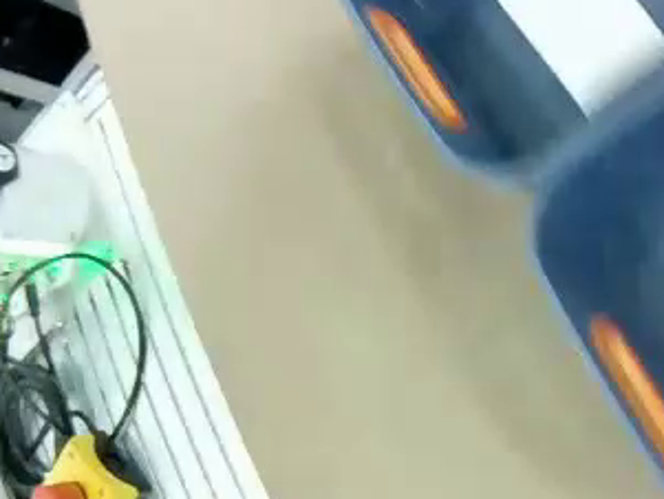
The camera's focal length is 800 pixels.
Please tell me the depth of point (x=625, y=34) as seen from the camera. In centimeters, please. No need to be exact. 31 cm from the camera.
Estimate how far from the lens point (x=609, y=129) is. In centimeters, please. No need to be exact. Somewhere near 30 cm.
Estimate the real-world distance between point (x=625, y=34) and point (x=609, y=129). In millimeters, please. About 50 mm.
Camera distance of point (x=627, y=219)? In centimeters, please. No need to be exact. Roughly 37 cm from the viewpoint.
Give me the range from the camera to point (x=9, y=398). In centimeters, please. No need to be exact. Depth: 84 cm.
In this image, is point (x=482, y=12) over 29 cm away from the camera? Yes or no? Yes.
